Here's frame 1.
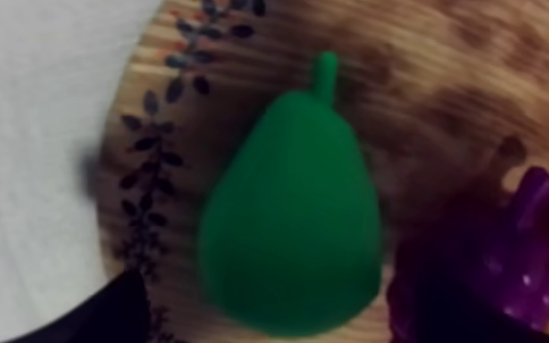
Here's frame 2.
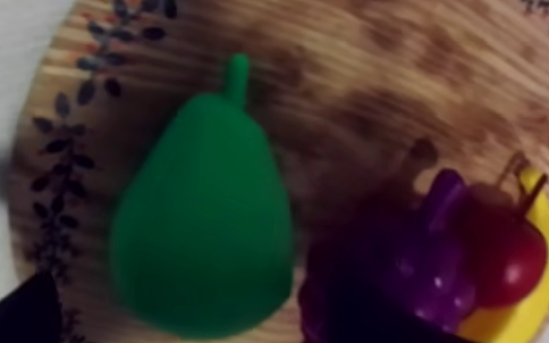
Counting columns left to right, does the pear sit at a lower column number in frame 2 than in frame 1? yes
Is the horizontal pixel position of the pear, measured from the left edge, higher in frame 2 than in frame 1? no
